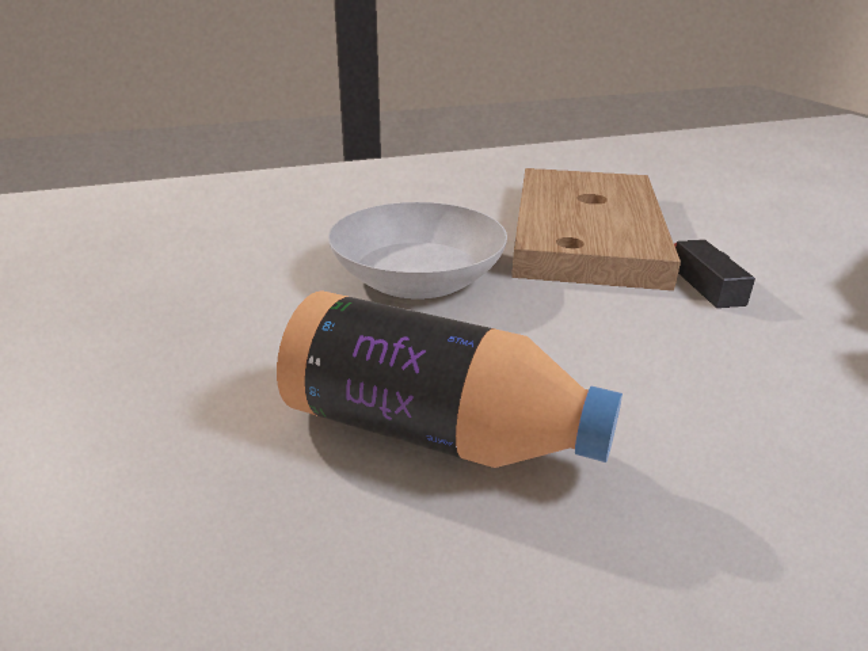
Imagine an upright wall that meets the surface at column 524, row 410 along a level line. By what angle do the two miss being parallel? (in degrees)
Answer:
28
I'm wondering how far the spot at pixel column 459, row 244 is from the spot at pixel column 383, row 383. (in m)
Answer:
0.23
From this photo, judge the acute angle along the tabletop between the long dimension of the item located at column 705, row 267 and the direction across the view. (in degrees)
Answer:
80
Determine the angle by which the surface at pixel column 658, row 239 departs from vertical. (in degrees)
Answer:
90
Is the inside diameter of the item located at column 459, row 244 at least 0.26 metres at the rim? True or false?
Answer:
False.
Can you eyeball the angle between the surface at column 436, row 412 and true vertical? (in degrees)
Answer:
13
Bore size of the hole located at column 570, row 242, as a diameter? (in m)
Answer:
0.02
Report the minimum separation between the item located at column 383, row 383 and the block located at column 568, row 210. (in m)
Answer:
0.15
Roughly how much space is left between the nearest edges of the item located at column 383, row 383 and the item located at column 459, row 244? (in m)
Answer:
0.06
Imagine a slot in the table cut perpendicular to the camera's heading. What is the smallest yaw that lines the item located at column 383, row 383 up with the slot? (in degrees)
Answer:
23
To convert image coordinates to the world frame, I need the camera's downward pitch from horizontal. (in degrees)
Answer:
31
